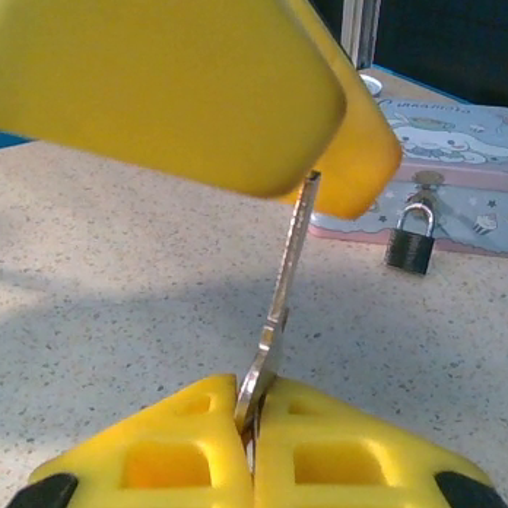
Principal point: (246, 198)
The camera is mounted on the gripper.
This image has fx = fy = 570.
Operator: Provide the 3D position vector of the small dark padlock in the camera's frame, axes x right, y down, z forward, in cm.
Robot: (12.1, 3.8, 42.0)
